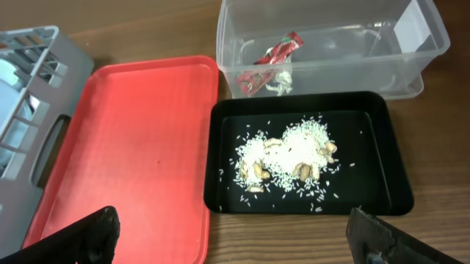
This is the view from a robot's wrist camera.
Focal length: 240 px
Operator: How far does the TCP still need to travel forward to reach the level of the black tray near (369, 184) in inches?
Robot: 8.2 inches.
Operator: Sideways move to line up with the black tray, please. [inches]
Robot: 7.7 inches to the right.
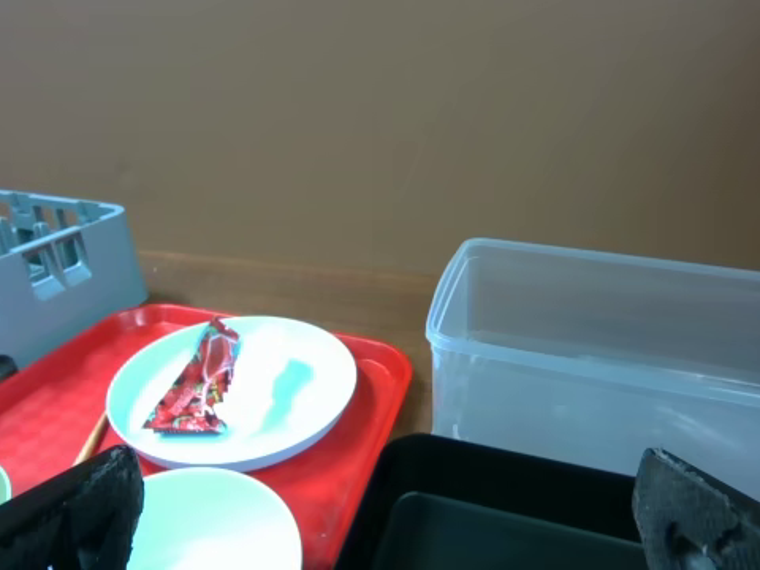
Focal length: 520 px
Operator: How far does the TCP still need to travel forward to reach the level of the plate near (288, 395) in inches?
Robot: 10.1 inches.
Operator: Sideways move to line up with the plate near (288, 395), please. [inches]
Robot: 3.1 inches to the left.
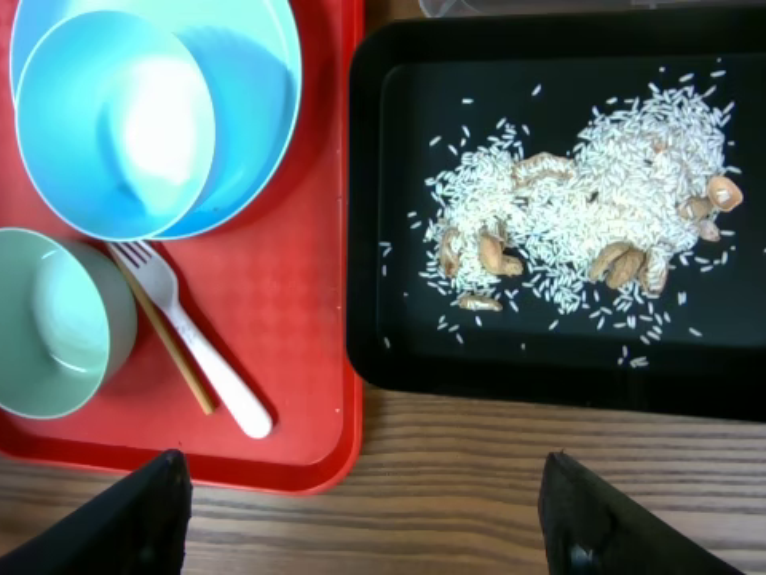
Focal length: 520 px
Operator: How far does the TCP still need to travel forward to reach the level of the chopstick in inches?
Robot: 9.0 inches.
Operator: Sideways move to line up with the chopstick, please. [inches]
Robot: 5.5 inches to the left.
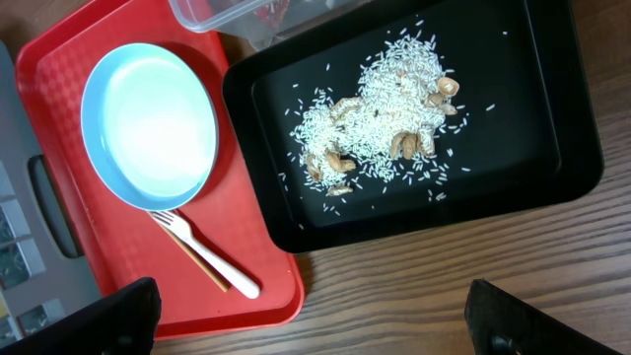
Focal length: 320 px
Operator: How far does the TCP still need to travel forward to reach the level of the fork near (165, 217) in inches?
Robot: 10.2 inches.
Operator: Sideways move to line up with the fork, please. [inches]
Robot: 7.1 inches to the left.
